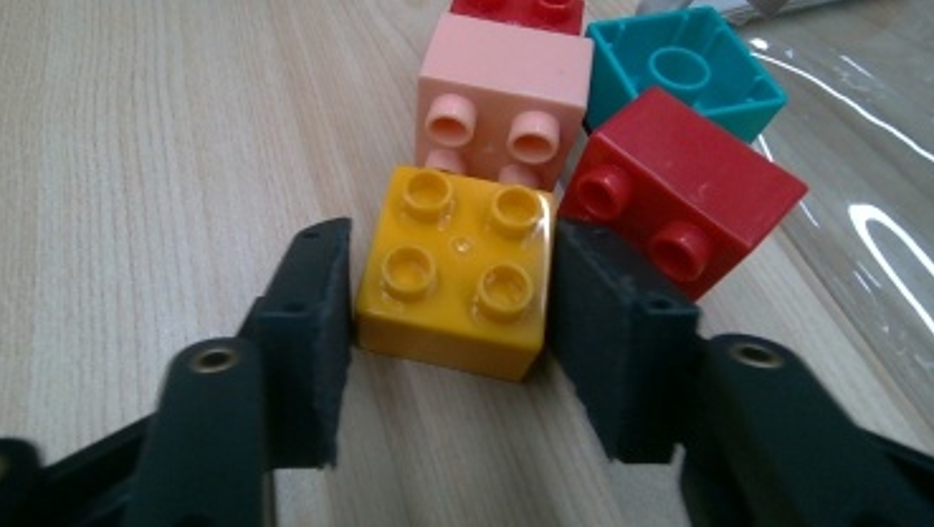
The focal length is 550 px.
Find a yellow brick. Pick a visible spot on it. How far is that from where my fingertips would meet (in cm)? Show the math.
Where the fingertips would meet: pixel (450, 255), depth ~ 11.2 cm
Yellow brick: pixel (449, 300), depth ~ 8.2 cm
Forward = object depth - fingertip depth = 8.2 - 11.2 = -3.0 cm
Right of the fingertips ~ -0.3 cm
Down from the fingertips ~ 0.5 cm
Total distance = sqrt(forward**2 + right**2 + down**2) = sqrt((-3.0)**2 + (-0.3)**2 + 0.5**2) = 3.1 cm
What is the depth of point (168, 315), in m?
0.110
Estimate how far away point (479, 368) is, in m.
0.102
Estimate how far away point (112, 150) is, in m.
0.131
